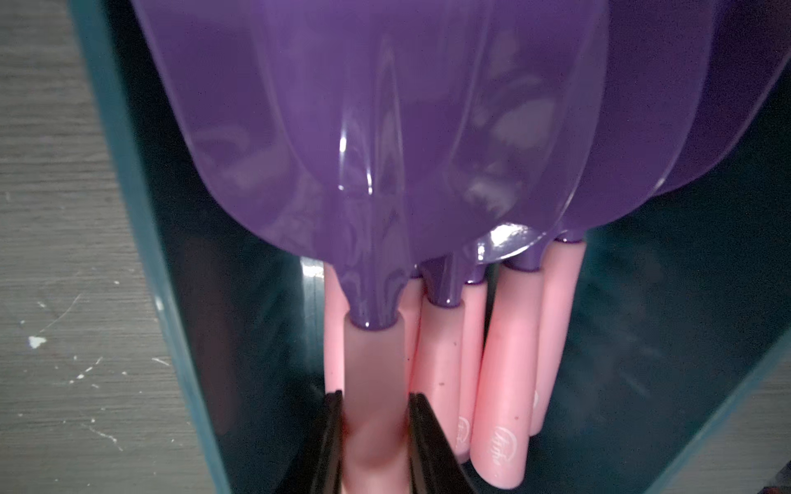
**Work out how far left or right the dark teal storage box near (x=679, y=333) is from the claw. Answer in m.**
Right by 0.10 m

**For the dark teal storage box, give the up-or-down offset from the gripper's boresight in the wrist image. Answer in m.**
Up by 0.02 m

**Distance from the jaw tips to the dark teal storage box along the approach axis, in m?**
0.01 m

